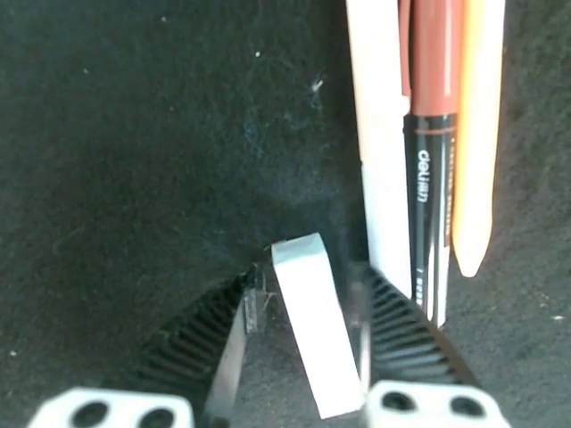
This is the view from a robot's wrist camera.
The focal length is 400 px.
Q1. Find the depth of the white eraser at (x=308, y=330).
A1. Somewhere near 0.139 m.

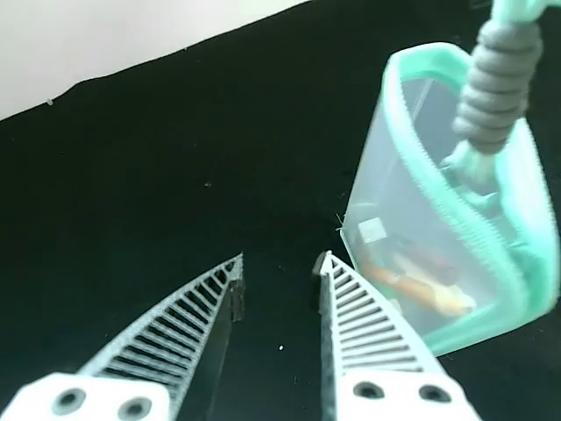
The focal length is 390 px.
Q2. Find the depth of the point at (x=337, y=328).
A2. Somewhere near 0.100 m.

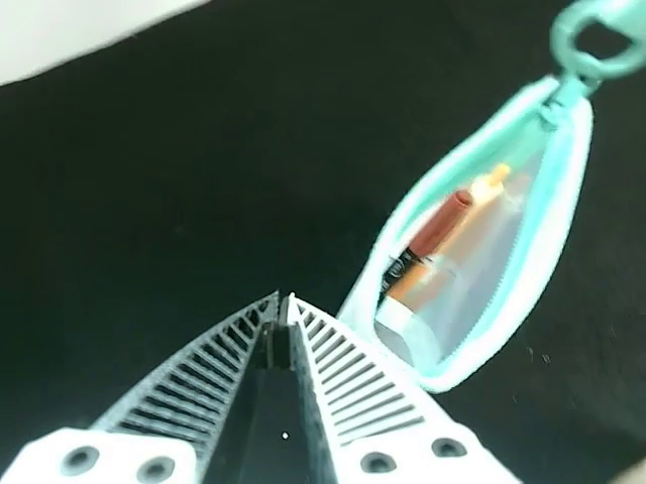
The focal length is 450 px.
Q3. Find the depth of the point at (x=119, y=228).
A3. Somewhere near 0.379 m.

